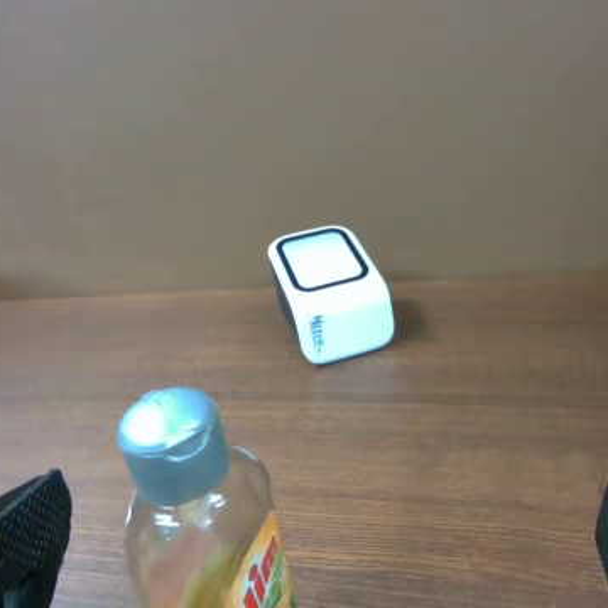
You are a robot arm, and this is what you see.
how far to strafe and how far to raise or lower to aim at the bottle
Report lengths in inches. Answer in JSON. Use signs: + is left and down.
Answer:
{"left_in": 1.6, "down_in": 3.0}
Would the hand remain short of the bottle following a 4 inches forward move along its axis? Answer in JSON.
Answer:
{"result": false}
